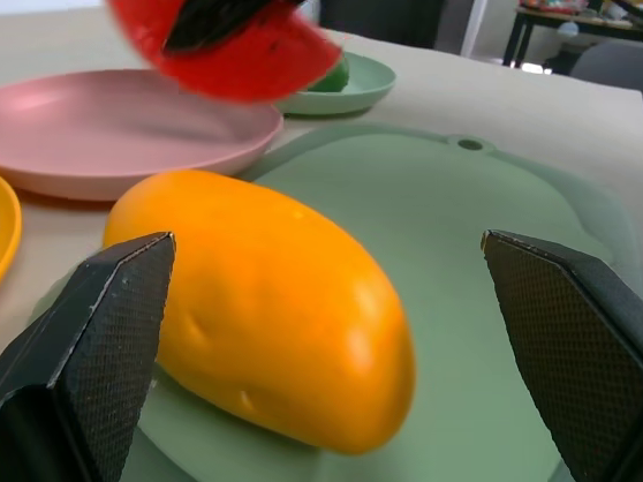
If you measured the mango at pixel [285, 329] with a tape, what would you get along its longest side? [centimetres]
10.1 cm.

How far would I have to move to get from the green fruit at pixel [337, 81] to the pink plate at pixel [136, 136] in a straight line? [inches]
7.2 in.

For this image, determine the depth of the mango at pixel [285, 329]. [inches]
4.1 in.

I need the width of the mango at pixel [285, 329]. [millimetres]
61 mm.

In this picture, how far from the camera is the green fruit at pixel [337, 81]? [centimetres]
39.9 cm.

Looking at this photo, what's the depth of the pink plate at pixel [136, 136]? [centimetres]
30.6 cm.

